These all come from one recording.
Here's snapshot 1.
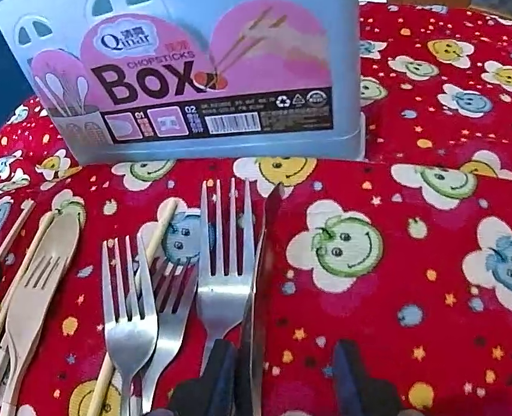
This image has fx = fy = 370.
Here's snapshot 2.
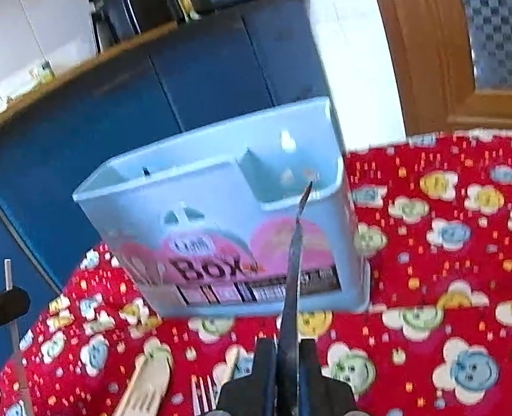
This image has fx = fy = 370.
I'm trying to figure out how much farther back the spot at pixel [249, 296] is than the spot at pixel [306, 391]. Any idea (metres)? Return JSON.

{"answer_m": 0.173}

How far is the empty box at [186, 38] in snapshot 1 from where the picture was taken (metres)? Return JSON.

{"answer_m": 0.143}

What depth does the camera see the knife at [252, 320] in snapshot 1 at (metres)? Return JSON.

{"answer_m": 0.130}

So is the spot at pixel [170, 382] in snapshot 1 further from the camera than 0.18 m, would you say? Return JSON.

{"answer": false}

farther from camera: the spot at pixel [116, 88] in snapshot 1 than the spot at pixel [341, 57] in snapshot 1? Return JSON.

{"answer": true}

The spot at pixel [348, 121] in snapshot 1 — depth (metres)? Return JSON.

{"answer_m": 0.171}

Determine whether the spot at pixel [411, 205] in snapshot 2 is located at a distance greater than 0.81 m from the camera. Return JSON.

{"answer": false}

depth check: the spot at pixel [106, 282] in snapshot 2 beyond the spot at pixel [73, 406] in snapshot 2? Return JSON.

{"answer": true}

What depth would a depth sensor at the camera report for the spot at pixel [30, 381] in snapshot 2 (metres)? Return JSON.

{"answer_m": 0.293}

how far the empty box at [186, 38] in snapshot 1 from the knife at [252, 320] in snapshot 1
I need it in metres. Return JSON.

{"answer_m": 0.117}

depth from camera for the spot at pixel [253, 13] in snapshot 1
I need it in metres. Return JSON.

{"answer_m": 0.132}

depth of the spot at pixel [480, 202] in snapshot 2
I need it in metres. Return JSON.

{"answer_m": 0.294}

